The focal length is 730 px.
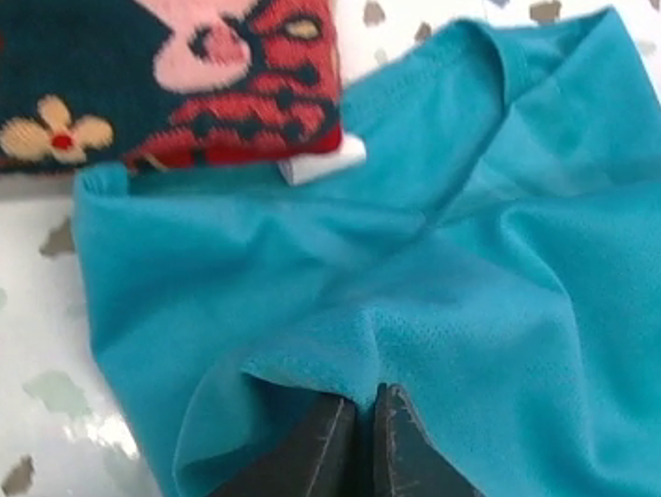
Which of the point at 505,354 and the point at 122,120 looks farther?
the point at 122,120

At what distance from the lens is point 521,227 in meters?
0.21

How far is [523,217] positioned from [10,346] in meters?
0.15

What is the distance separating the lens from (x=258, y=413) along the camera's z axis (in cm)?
15.1

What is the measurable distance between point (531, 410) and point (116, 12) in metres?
0.15

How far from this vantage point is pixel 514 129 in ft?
0.86

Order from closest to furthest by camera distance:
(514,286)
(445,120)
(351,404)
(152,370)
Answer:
1. (351,404)
2. (514,286)
3. (152,370)
4. (445,120)

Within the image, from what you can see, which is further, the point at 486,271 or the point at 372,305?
the point at 486,271

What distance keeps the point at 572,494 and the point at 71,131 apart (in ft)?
0.54

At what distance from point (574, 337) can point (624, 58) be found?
0.14 m

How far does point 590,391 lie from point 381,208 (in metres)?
0.09

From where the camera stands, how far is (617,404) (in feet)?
0.68

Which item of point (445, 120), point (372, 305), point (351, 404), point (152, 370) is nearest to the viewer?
point (351, 404)

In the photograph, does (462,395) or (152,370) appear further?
(152,370)

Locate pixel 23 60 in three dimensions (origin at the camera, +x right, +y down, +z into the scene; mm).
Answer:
(-73, -45, 185)

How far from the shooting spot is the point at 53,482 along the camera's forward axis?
0.20 m

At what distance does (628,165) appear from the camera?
10.55 inches

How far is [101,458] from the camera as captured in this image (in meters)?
0.20

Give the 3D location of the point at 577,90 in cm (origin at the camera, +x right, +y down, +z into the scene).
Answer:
(9.5, -6.1, 27.3)

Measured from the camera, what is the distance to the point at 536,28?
0.950 feet

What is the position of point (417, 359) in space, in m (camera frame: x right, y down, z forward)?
(0.019, 0.025, 0.159)

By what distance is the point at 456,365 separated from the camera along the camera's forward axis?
0.546ft

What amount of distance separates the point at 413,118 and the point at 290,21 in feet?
0.22
